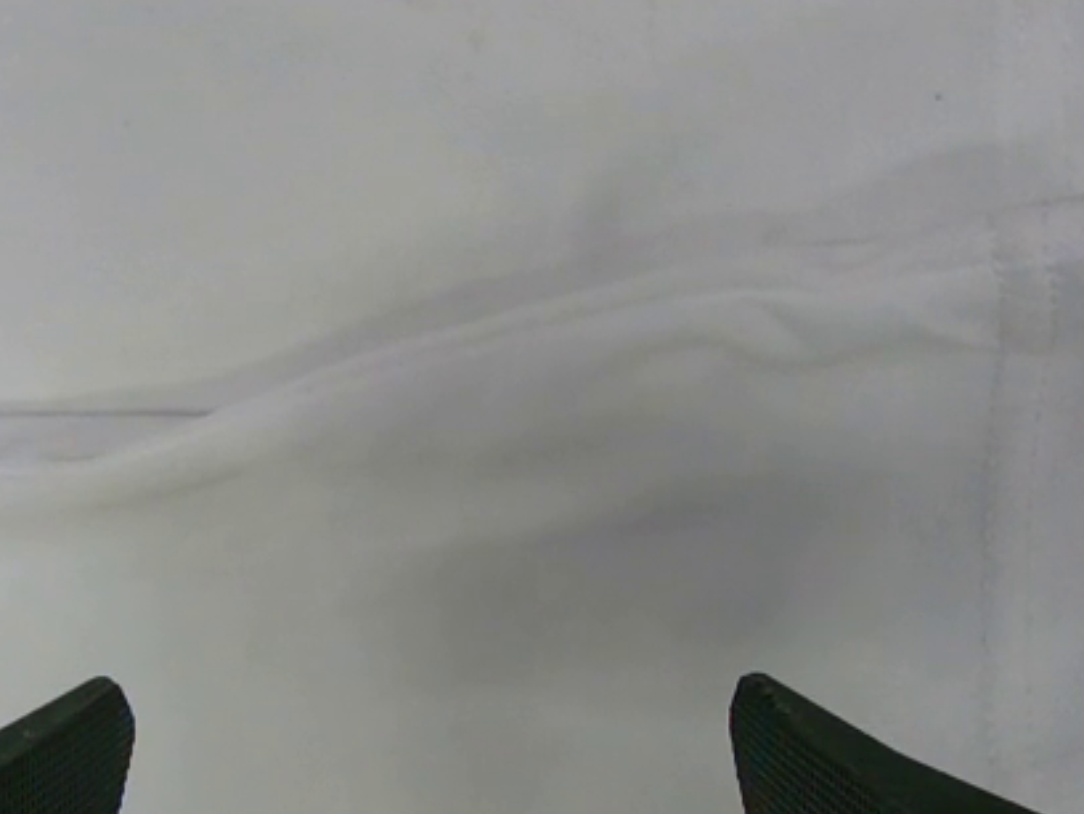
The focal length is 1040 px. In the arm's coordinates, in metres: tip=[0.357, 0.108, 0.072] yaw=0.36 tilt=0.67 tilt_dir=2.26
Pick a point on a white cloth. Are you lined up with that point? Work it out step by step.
White cloth: at (420, 346)
Spot straight below the gripper: (507, 593)
Offset right in the picture ≈ -0.016 m
Offset up in the picture ≈ 0.046 m
Picture right, in the arm's axes = (cos(yaw), sin(yaw)) = (cos(0.36), sin(0.36)) = (0.936, 0.352)
Picture up, in the arm's axes = (-sin(yaw), cos(yaw)) = (-0.352, 0.936)
Move = offset right · picture right + offset up · picture up = -0.016 · (0.936, 0.352) + 0.046 · (-0.352, 0.936) = (-0.031, 0.037) m
New position = tip + move = (0.357, 0.108) + (-0.031, 0.037) = (0.326, 0.145) m
Length of the move = √((-0.031)² + 0.037²) = 0.048 m
Lined up (within 0.02 m)? 0.048 ≥ 0.02, so no
